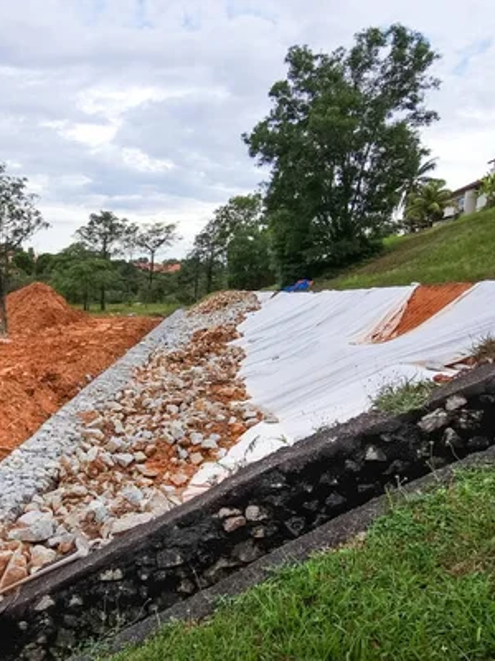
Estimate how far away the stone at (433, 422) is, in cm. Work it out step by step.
Endpoints: (420, 428), (447, 413)
Actual size: about 17.1 cm
Apparent size = sqrt((447 - 420)^2 + (428 - 413)^2) = 31 px
Focal length: about 470 px
Distance from the camera = focal length * actual size / apparent size = 470 * 17.1 / 31 = 259.3 cm
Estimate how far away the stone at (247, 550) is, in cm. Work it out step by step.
Endpoints: (233, 556), (253, 540)
Actual size: about 13.4 cm
Apparent size = sqrt((253 - 233)^2 + (556 - 540)^2) = 26 px
Distance from the camera = focal length * actual size / apparent size = 470 * 13.4 / 26 = 242.2 cm
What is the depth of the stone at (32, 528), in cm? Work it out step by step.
Endpoints: (8, 533), (54, 533)
Actual size: about 33.5 cm
Apparent size = 54 - 8 = 46 px
Distance from the camera = focal length * actual size / apparent size = 470 * 33.5 / 46 = 342.3 cm
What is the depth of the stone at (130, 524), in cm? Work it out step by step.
Endpoints: (108, 533), (153, 513)
Actual size: about 34.4 cm
Apparent size = sqrt((153 - 108)^2 + (533 - 513)^2) = 49 px
Distance from the camera = focal length * actual size / apparent size = 470 * 34.4 / 49 = 330.0 cm
